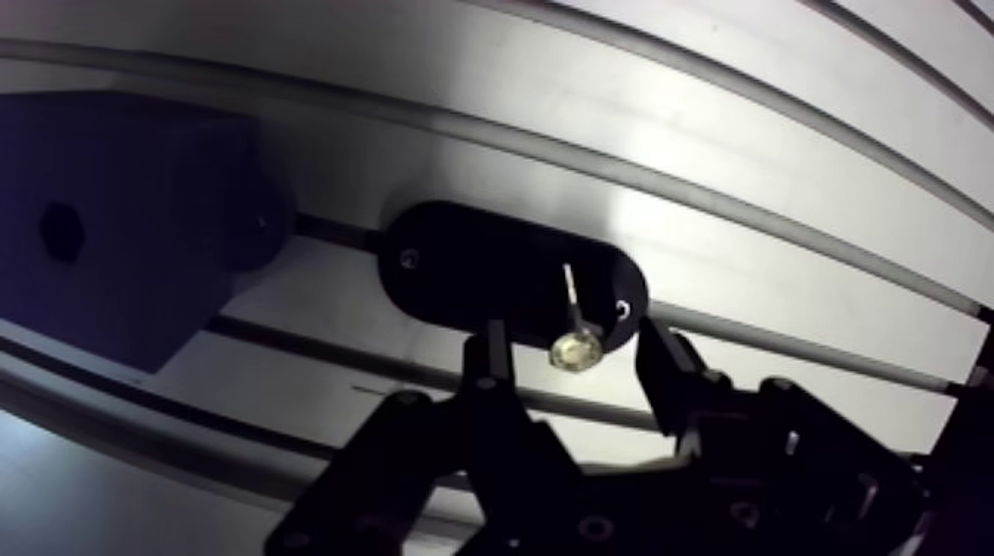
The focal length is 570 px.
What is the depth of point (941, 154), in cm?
20.5
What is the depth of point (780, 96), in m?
0.203
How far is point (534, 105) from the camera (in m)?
0.197
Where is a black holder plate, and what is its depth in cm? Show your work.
Location: (471, 260)
Endpoints: (382, 248), (642, 313)
Size in the image = √((642 − 382)² + (313 − 248)²) = 268 px
Physical size ≈ 10.1 cm
Depth = focal length × physical size / size in the image = 570 × 10.1 / 268 = 21.5 cm
